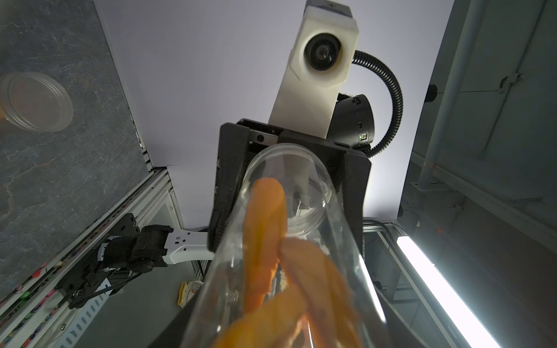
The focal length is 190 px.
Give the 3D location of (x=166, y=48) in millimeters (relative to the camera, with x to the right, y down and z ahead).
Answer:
(-312, -316, 535)

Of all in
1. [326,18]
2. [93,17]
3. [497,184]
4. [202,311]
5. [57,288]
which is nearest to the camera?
[202,311]

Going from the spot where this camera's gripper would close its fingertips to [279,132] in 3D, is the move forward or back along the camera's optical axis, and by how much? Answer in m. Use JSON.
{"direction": "forward", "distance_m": 0.046}

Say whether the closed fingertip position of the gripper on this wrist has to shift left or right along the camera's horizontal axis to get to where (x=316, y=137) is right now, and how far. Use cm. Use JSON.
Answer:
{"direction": "right", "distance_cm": 2.5}

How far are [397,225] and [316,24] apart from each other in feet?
2.935

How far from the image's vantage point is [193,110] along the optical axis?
0.611 metres

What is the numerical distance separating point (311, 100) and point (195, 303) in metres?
0.119

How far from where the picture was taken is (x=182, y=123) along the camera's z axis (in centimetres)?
62.6

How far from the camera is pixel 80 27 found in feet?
1.323

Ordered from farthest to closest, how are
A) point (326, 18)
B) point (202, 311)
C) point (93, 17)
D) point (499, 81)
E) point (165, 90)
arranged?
point (499, 81) > point (165, 90) > point (93, 17) > point (326, 18) > point (202, 311)

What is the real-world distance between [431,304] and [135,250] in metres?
0.796

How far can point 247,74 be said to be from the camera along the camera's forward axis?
22.87 inches

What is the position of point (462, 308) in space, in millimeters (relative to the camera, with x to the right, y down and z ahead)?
(483, 342, 520)

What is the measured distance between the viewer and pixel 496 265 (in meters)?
1.889

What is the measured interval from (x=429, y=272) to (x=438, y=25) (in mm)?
691

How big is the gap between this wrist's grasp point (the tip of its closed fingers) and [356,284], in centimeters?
3.8

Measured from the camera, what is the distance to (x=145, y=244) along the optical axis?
40.8cm

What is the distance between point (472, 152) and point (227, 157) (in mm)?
2855

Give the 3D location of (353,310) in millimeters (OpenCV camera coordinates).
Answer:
(24, 43, 65)

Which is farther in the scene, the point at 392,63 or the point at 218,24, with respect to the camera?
the point at 392,63

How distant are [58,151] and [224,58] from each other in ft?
1.368

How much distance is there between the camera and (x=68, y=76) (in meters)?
0.372

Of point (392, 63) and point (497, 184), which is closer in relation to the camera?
point (392, 63)

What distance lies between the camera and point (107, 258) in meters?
0.414

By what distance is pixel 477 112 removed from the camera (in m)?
2.010

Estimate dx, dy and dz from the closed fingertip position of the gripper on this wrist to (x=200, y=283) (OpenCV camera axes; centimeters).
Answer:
(-35.2, 40.8, 76.0)

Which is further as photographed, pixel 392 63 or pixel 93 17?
pixel 392 63
